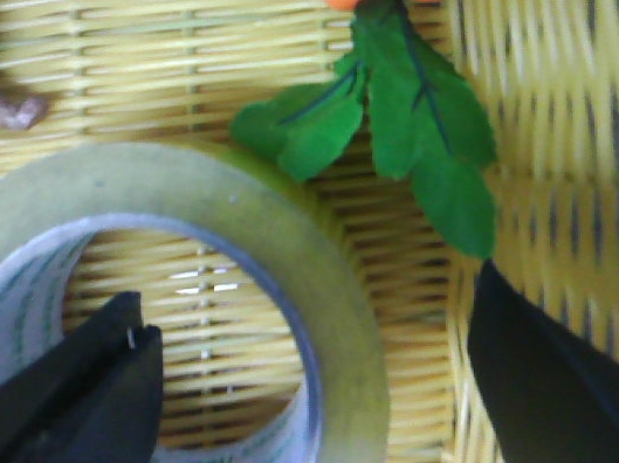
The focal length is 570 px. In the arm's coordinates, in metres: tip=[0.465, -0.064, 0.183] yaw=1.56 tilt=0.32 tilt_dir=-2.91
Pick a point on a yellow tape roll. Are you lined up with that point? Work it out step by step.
Yellow tape roll: at (5, 253)
Where the gripper would land: (315, 323)
Error right in the image ≈ -0.066 m
Error up in the image ≈ 0.015 m
Image right, in the arm's axes = (cos(yaw), sin(yaw)) = (cos(1.56), sin(1.56)) = (0.011, 1.000)
Image up, in the arm's axes = (-sin(yaw), cos(yaw)) = (-1.000, 0.011)
Move = error right × image right + error up × image up = -0.066 × (0.011, 1.000) + 0.015 × (-1.000, 0.011) = (-0.016, -0.066) m
Target = tip + move = (0.465, -0.064) + (-0.016, -0.066) = (0.449, -0.130) m
Distance to move = √((-0.016)² + (-0.066)²) = 0.068 m
Lined up (within 0.02 m)? 0.068 ≥ 0.02, so no
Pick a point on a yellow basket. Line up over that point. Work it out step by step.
Yellow basket: at (558, 28)
Where the gripper would land: (315, 323)
Error right in the image ≈ 0.053 m
Error up in the image ≈ 0.062 m
Image right, in the arm's axes = (cos(yaw), sin(yaw)) = (cos(1.56), sin(1.56)) = (0.011, 1.000)
Image up, in the arm's axes = (-sin(yaw), cos(yaw)) = (-1.000, 0.011)
Move = error right × image right + error up × image up = 0.053 × (0.011, 1.000) + 0.062 × (-1.000, 0.011) = (-0.061, 0.054) m
Target = tip + move = (0.465, -0.064) + (-0.061, 0.054) = (0.404, -0.010) m
Distance to move = √((-0.061)² + 0.054²) = 0.081 m
Lined up before moving (within 0.02 m)? 0.081 ≥ 0.02, so no
